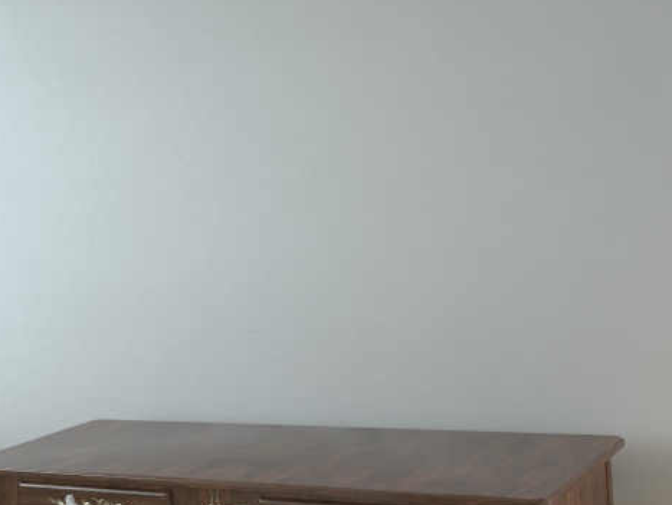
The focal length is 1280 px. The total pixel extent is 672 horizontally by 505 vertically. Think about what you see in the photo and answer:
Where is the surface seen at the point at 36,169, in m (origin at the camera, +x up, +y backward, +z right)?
(0.24, -3.56, -0.84)

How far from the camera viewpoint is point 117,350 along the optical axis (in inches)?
137

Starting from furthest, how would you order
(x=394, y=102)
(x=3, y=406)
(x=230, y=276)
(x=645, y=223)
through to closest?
(x=3, y=406) → (x=230, y=276) → (x=394, y=102) → (x=645, y=223)

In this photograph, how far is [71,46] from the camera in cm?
346

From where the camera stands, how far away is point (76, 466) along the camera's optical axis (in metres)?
2.83

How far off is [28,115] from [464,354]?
56.1 inches

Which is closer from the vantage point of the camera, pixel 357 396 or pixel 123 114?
pixel 357 396

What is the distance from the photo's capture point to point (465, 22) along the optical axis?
9.67ft

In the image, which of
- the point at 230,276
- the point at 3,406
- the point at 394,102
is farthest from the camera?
the point at 3,406

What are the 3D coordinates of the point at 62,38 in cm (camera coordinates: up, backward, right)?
(59, -347, -75)

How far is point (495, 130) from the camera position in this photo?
294 cm

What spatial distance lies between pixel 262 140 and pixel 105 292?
656mm

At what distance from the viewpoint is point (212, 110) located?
3.28m

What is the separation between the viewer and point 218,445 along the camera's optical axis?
2963mm

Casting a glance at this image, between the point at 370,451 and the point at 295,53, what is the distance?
100 centimetres

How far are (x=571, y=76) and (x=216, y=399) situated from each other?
4.05 ft

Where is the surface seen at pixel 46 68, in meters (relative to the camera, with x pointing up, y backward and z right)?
(0.51, -3.51, -0.80)

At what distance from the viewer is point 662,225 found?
2.79m

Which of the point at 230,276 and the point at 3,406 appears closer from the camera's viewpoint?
the point at 230,276

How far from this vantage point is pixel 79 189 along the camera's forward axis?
11.5ft

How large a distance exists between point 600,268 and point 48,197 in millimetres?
1561

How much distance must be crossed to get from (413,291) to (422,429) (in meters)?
0.33

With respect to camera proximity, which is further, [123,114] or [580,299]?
[123,114]
